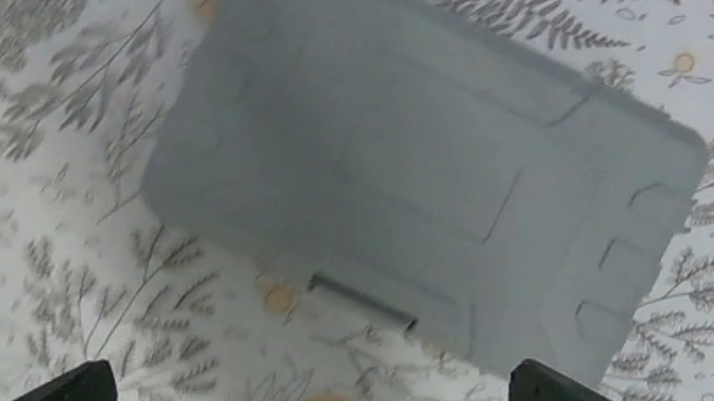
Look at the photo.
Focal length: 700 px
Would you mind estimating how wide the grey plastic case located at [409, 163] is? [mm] 113 mm
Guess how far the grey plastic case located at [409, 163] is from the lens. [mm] 258 mm
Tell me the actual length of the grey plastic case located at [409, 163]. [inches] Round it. 8 in
